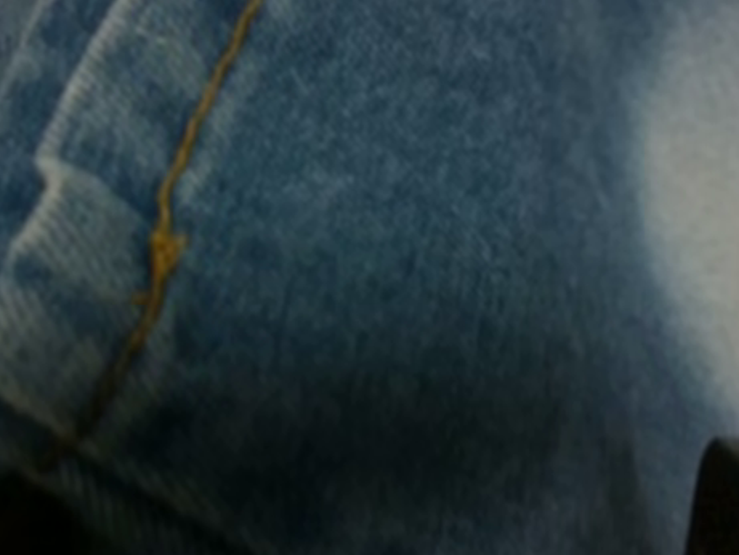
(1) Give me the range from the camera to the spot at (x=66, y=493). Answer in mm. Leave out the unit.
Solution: 110
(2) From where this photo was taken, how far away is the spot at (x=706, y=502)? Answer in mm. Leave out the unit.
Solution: 119
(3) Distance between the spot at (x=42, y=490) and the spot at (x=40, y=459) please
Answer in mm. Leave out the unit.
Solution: 4
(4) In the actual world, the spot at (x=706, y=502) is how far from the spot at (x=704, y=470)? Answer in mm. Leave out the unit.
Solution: 4
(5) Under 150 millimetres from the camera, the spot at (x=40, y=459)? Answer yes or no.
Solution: yes
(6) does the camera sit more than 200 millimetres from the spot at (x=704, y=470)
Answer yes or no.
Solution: no
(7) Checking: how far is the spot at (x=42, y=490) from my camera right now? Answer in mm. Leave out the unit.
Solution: 111
